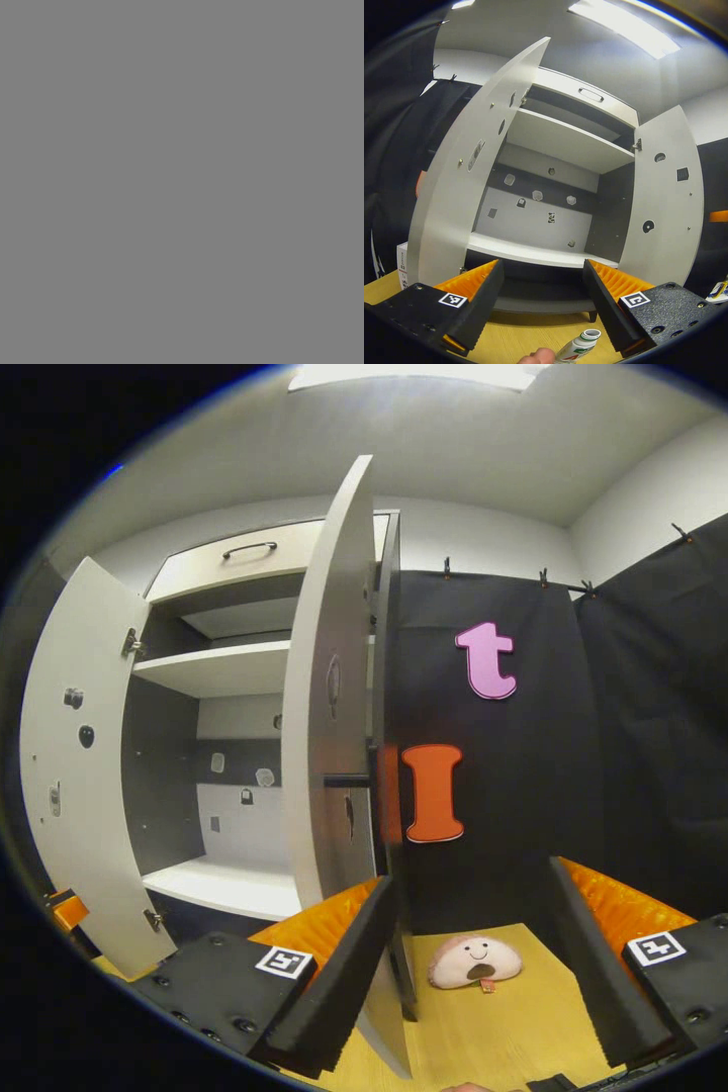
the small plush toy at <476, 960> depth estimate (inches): 21
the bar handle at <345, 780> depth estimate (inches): 8
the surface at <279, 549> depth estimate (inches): 20
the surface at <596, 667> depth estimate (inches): 35
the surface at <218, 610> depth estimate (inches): 25
